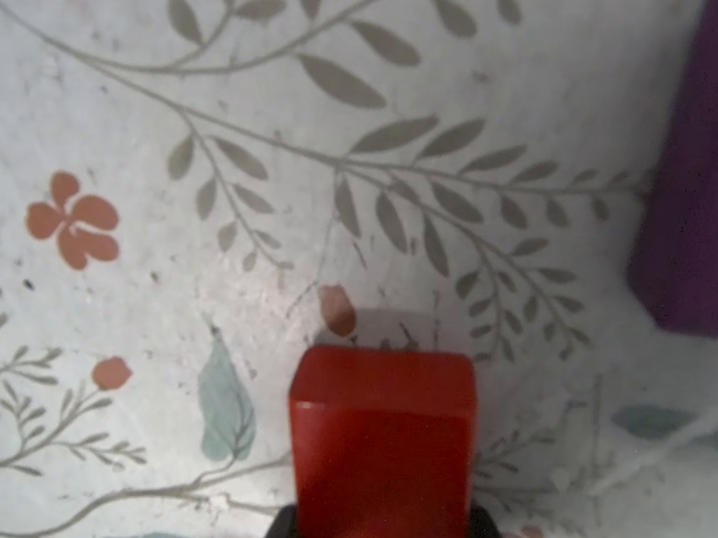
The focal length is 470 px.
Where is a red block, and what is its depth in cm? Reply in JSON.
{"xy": [383, 409], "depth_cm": 7.1}
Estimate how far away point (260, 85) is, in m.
0.069
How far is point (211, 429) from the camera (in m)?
0.095
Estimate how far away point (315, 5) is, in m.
0.064
